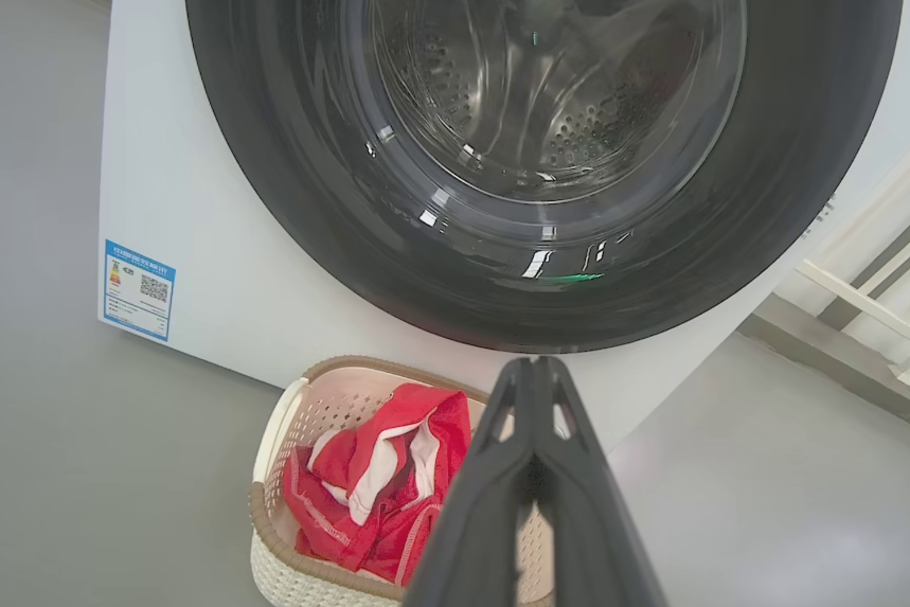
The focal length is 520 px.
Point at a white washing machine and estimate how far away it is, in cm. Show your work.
Location: (483, 134)
Edges: (102, 183), (874, 183)
Size in the image = 874 - 102 = 772 px
Real size ~ 67.3 cm
Depth = focal length * real size / size in the image = 520 * 67.3 / 772 = 45.3 cm
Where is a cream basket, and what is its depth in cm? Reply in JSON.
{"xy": [308, 587], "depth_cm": 37.9}
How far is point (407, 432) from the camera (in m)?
0.46
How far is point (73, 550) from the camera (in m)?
0.40
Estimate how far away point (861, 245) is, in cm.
147.8
